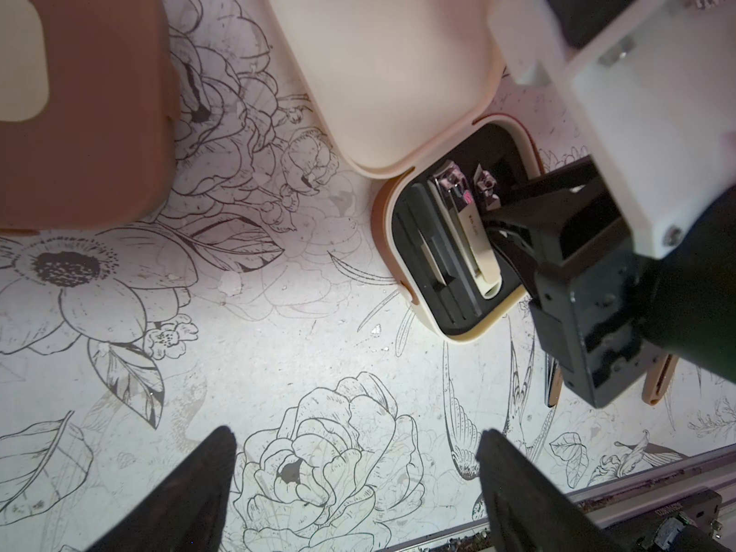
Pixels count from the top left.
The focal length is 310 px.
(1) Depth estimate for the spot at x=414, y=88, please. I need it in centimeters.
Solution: 17.4
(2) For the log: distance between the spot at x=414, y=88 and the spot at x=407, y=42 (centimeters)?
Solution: 2.2
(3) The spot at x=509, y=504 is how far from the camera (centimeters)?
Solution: 8.1
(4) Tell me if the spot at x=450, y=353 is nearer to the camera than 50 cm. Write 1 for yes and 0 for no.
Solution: 1
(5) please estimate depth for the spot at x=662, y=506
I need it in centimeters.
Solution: 34.9
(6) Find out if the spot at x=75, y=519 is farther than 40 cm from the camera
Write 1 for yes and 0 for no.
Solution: 0
